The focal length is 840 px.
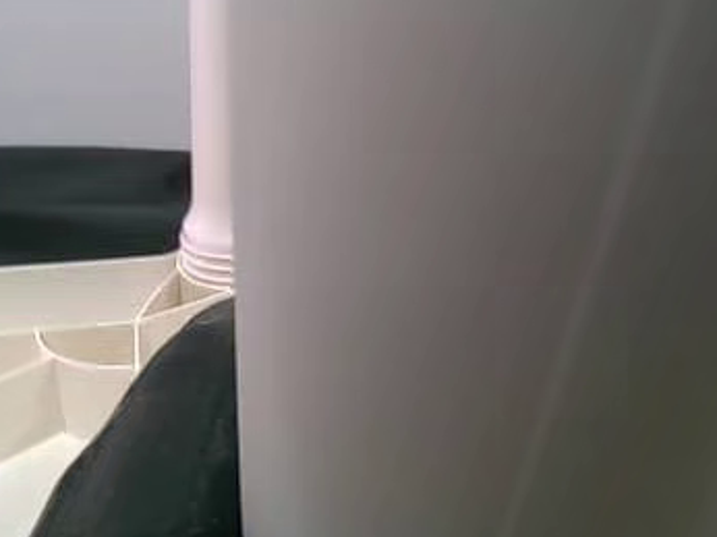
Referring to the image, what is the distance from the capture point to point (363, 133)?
0.174 ft

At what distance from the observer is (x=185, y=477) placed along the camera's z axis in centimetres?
6.2

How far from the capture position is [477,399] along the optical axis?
0.058 m

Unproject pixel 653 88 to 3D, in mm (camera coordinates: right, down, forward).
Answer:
(16, -10, 46)

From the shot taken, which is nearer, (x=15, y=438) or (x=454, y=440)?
(x=454, y=440)

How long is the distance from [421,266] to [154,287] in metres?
0.336

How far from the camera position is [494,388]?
5.7cm

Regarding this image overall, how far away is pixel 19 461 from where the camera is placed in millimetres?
325

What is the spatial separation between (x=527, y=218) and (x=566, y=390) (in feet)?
0.042

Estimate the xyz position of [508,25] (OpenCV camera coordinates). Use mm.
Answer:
(8, -14, 46)

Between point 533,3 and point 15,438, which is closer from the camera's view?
point 533,3

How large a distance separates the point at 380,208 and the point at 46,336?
12.52 inches

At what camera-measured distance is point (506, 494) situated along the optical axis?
0.061m

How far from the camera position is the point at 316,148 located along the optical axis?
2.20 inches

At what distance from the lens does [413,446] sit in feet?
0.201

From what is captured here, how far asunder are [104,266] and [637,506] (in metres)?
0.341

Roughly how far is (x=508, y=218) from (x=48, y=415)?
1.050 ft

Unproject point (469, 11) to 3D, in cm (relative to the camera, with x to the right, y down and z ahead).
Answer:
(0.6, -1.4, 4.7)

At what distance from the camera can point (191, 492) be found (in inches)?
2.43
